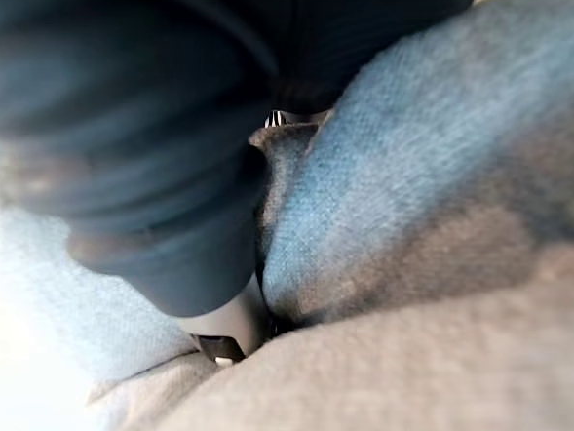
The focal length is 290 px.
Question: For this image, determine the depth of the surface at [536, 278]. (Unit: inches)
Answer: 1.1

Question: Depth reading at the surface at [288, 137] (inches)?
Answer: 2.8

Question: Need the camera-distance difference: the surface at [162, 307] minus the surface at [63, 181]. (Unit: inches)
Answer: 0.8

Question: Give the depth of the surface at [46, 290] relative to the camera. (Unit: inches)
Answer: 2.7

